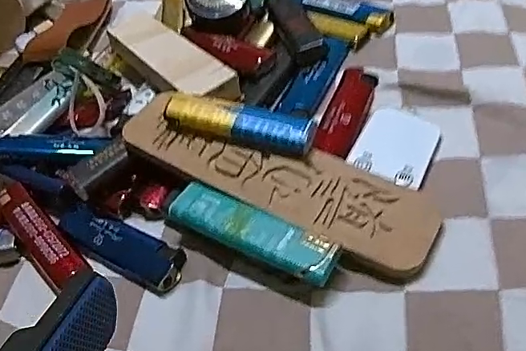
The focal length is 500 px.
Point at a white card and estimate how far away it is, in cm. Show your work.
Position in the image: (395, 148)
Endpoints: (361, 131), (430, 160)
Size in the image = sqrt((430 - 361)^2 + (160 - 131)^2) = 75 px
Physical size: about 3.9 cm
Distance = focal length * physical size / size in the image = 500 * 3.9 / 75 = 26.0 cm
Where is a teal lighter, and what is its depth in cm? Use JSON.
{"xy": [200, 210], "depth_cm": 21.6}
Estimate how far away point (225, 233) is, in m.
0.206
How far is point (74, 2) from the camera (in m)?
0.393
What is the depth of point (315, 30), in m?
0.311
